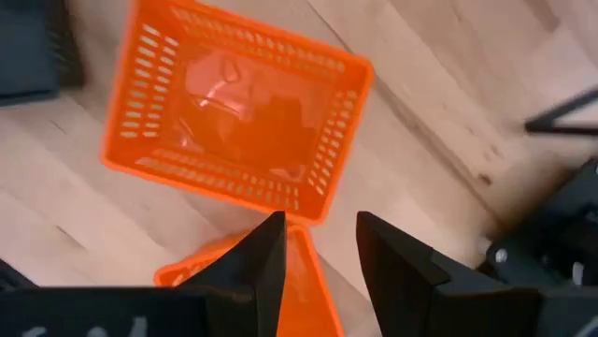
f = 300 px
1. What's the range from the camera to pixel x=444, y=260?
3 in
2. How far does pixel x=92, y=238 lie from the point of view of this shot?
10 in
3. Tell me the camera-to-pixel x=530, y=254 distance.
10 in
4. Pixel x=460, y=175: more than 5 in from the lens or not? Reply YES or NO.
YES
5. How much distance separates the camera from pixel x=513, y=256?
10 in
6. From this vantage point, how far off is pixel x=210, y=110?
10 in
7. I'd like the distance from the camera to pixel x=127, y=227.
10 in
